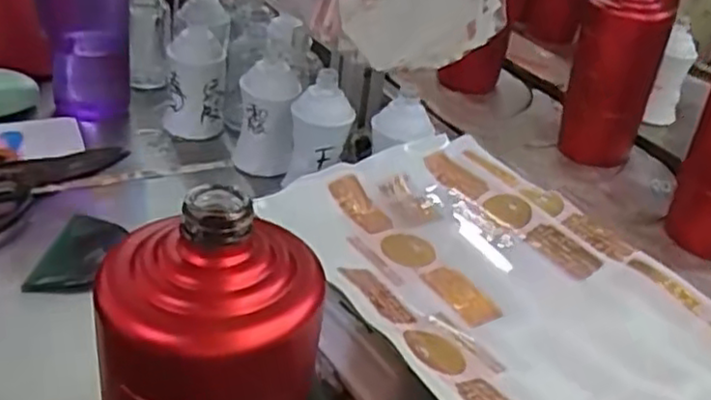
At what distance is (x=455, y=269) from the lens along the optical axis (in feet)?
1.610

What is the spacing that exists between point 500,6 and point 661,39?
16.3 cm

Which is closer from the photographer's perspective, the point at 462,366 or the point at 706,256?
the point at 462,366

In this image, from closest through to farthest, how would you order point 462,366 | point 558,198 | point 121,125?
point 462,366 → point 558,198 → point 121,125

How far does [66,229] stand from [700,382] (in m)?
0.468

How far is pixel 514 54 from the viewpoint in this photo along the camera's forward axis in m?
0.882

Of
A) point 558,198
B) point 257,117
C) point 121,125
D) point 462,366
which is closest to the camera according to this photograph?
point 462,366

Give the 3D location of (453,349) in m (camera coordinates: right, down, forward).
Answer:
(0.060, 0.090, 0.417)

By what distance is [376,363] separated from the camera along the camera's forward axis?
16.65 inches

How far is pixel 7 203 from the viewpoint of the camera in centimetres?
57.2

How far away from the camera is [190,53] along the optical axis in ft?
2.205

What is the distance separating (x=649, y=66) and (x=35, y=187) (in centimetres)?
56.3

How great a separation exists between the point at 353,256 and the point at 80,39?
39.1cm

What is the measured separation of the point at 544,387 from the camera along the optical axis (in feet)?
1.314

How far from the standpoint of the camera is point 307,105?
61.3cm

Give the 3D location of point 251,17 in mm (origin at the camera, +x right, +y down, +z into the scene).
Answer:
(-115, -206, 790)

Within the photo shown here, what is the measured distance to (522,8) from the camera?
41.90 inches

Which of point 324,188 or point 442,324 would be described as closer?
point 442,324

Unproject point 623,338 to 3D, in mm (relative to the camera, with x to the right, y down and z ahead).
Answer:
(175, 90, 442)

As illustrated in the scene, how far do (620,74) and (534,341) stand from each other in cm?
33.4

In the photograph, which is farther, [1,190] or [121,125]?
[121,125]

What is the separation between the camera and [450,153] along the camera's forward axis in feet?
1.981

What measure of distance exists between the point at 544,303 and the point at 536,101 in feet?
1.368
